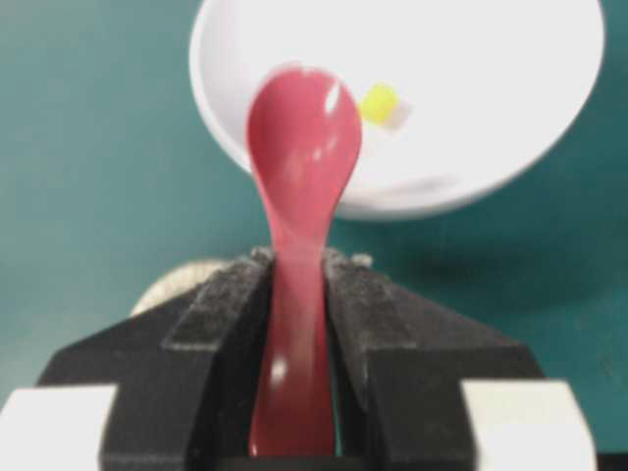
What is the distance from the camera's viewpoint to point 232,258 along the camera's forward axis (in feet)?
0.91

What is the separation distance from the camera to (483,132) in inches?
10.49

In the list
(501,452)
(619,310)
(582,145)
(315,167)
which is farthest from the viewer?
(582,145)

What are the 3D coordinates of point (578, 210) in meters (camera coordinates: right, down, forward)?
(0.114, -0.015, 0.272)

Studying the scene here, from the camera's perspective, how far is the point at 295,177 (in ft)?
0.52

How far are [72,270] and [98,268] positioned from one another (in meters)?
0.01

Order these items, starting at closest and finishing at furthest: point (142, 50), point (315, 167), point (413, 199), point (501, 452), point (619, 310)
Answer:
point (501, 452) → point (315, 167) → point (413, 199) → point (619, 310) → point (142, 50)

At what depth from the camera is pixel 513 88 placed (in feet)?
0.87

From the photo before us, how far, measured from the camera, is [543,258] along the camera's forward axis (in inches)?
10.38

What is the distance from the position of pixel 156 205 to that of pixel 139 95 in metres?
0.07

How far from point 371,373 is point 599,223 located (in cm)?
21.6

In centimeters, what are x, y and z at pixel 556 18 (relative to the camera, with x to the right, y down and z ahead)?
(9.8, -9.0, 25.3)

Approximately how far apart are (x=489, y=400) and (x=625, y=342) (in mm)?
193

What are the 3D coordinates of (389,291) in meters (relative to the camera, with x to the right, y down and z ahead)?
(0.015, 0.009, 0.122)

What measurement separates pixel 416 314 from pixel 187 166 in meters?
0.21

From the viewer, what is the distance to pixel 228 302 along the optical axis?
4.26 inches

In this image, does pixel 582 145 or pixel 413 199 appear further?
pixel 582 145

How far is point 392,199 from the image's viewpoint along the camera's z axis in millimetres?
209

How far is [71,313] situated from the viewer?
10.78 inches

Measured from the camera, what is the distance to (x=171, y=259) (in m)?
0.28

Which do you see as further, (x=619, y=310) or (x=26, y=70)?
(x=26, y=70)

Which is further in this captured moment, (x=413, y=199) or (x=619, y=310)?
(x=619, y=310)

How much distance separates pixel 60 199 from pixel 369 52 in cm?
16.1
